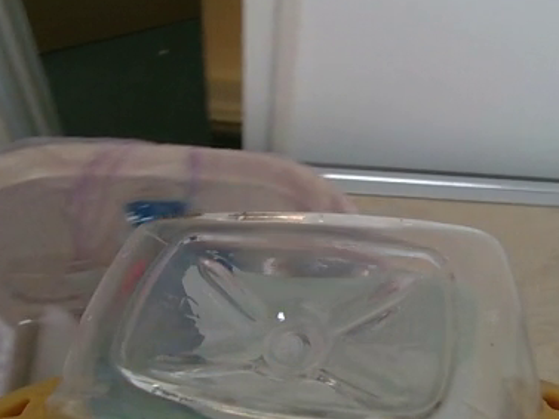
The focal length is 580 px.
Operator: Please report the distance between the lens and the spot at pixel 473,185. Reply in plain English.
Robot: The distance from the camera to the spot at pixel 473,185 is 73 cm.
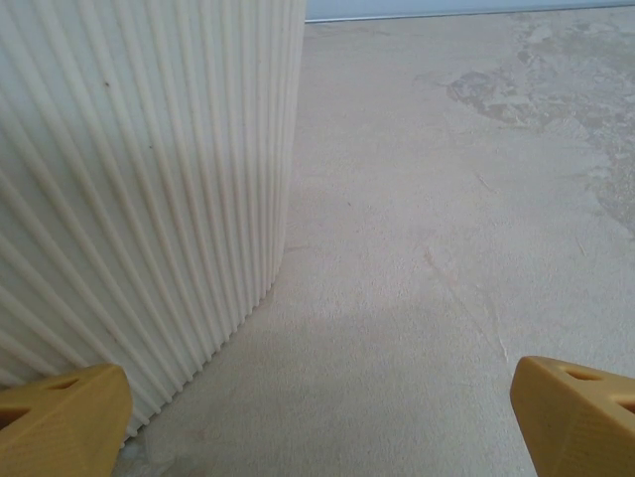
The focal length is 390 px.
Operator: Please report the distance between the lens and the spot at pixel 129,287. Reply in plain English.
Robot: The distance from the camera to the spot at pixel 129,287 is 10 cm.
